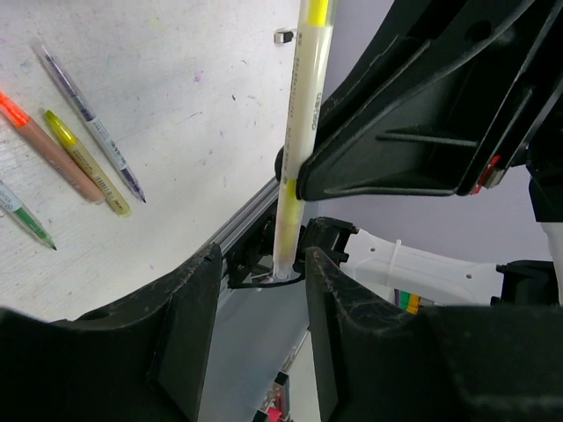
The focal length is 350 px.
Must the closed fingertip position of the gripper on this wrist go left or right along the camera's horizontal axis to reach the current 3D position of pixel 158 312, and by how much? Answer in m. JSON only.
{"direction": "left", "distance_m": 0.021}

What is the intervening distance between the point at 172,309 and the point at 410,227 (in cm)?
75.6

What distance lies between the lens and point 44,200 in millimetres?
241

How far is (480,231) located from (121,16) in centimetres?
71.8

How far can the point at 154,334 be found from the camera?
0.075 metres

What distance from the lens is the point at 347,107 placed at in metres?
0.128

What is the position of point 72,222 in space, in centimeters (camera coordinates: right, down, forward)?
(-15.6, 0.7, 26.5)

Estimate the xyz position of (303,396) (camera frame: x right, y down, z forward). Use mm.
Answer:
(90, 564, 1065)

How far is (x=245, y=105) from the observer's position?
0.442 meters

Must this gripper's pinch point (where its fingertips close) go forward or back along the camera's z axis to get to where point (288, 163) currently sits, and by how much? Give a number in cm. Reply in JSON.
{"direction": "back", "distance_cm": 3.4}

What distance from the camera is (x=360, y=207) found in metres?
0.806

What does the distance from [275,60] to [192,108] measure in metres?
0.185

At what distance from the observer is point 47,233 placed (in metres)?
0.243

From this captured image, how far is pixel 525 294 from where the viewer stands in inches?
15.42

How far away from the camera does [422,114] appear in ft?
0.430

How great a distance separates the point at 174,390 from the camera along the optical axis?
88 mm

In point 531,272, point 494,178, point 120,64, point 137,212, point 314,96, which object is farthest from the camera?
point 531,272

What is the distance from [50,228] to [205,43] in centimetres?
22.8

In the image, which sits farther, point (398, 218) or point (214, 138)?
point (398, 218)

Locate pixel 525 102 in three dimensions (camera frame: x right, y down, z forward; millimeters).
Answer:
(96, -43, 130)

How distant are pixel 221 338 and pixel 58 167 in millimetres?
386

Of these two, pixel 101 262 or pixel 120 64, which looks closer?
pixel 120 64

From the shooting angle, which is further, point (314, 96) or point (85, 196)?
point (85, 196)

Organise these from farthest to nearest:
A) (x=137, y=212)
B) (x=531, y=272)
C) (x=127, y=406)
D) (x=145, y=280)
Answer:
1. (x=531, y=272)
2. (x=145, y=280)
3. (x=137, y=212)
4. (x=127, y=406)

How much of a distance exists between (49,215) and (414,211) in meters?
0.684

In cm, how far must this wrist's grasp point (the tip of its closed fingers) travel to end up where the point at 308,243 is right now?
35.0

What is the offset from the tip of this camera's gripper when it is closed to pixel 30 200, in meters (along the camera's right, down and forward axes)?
(-0.161, -0.026, 0.084)
